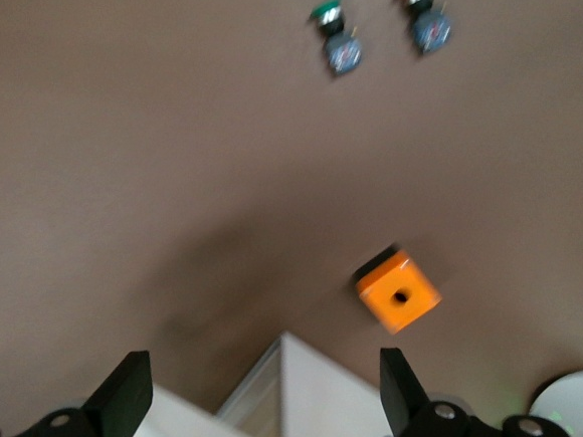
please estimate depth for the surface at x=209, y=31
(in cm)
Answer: 47.2cm
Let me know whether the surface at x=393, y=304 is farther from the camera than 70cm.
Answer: nope
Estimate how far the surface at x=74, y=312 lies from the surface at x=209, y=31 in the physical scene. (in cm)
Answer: 44.8cm
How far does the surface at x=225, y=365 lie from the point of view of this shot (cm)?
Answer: 60.8cm
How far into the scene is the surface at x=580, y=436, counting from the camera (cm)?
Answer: 53.7cm
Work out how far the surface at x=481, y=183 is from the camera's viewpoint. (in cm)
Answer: 52.6cm
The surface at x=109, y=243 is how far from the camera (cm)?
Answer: 55.1cm
